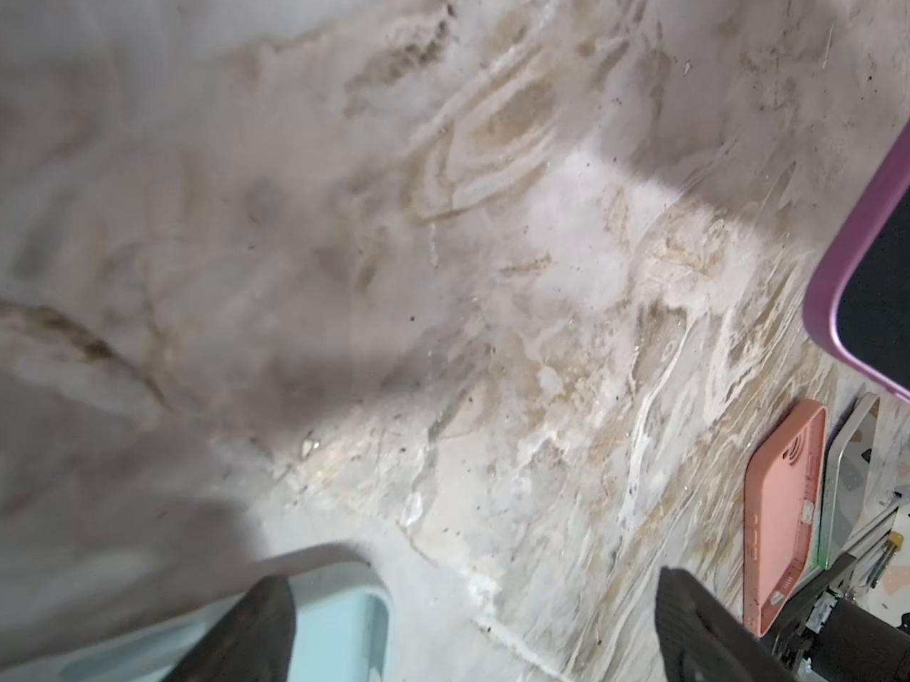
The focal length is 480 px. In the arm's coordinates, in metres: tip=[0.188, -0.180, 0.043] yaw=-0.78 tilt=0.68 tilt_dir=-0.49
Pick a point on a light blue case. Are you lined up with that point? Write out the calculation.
Light blue case: pixel (334, 658)
Where the gripper would land if lowered straight down: (383, 512)
Gap right in the image: about -0.016 m
Gap up in the image: about -0.034 m
Image right, in the arm's axes = (cos(yaw), sin(yaw)) = (cos(-0.78), sin(-0.78)) = (0.711, -0.703)
Image up, in the arm's axes = (-sin(yaw), cos(yaw)) = (0.703, 0.711)
Move = gap right * image right + gap up * image up = -0.016 * (0.711, -0.703) + (-0.034) * (0.703, 0.711) = (-0.035, -0.013) m
Goal = tip + move = (0.188, -0.180) + (-0.035, -0.013) = (0.153, -0.193) m
Length of the move = sqrt((-0.035)^2 + (-0.013)^2) = 0.037 m
Lined up (within 0.02 m)? 0.037 >= 0.02, so no
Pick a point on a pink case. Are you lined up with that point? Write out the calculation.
Pink case: pixel (783, 517)
Where the gripper would land if lowered straight down: (383, 512)
Gap right in the image: about 0.275 m
Gap up in the image: about -0.122 m
Image right, in the arm's axes = (cos(yaw), sin(yaw)) = (cos(-0.78), sin(-0.78)) = (0.711, -0.703)
Image up, in the arm's axes = (-sin(yaw), cos(yaw)) = (0.703, 0.711)
Move = gap right * image right + gap up * image up = 0.275 * (0.711, -0.703) + (-0.122) * (0.703, 0.711) = (0.110, -0.280) m
Goal = tip + move = (0.188, -0.180) + (0.110, -0.280) = (0.298, -0.460) m
Length of the move = sqrt(0.110^2 + (-0.280)^2) = 0.301 m
Lined up (within 0.02 m)? 0.301 >= 0.02, so no
